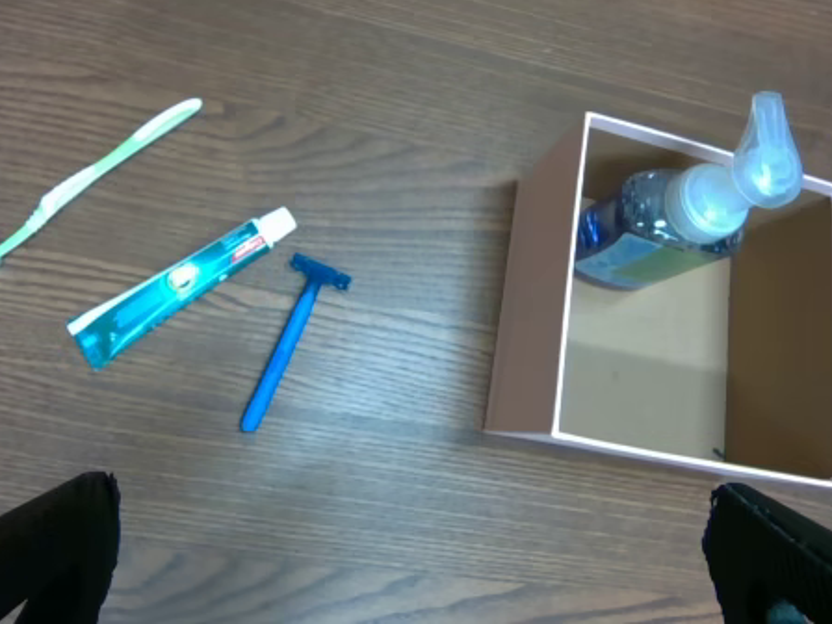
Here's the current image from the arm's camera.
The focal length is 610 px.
If x-coordinates increased from the right edge toward the left edge, would the white cap at x=275, y=223 have a higher x-coordinate than the bottle at x=663, y=227?
Yes
If you extend the line from the bottle at x=663, y=227 through the white cap at x=275, y=223 beyond the white cap at x=275, y=223, does it keep heading left or right horizontally?
Left
